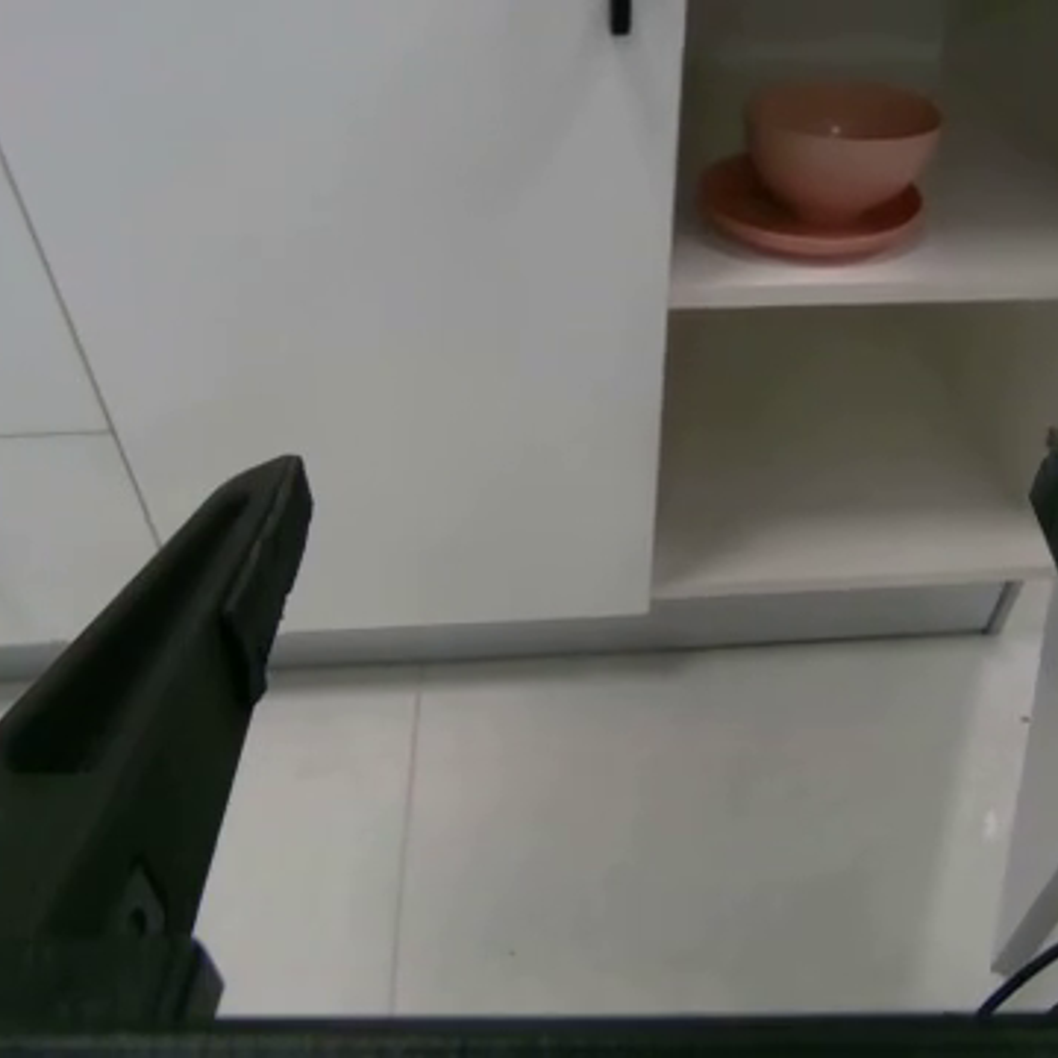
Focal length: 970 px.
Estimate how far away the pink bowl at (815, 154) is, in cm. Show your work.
True size ≈ 12.3 cm
Opposite edges: (750, 154), (930, 154)
Apparent size = 930 - 750 = 180 px
Depth = focal length * true size / apparent size = 970 * 12.3 / 180 = 66.3 cm
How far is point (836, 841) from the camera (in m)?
0.78
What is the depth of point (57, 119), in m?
0.53
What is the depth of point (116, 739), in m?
0.08
